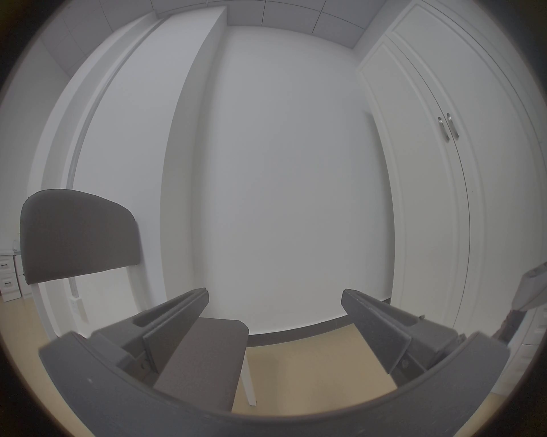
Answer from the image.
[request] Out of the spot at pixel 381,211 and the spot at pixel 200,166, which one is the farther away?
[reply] the spot at pixel 381,211
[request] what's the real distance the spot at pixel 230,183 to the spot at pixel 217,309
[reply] 67.1 cm
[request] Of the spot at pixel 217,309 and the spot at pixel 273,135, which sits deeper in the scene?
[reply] the spot at pixel 273,135
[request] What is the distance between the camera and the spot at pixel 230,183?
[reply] 73.5 cm
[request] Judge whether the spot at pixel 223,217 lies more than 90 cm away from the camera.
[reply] no
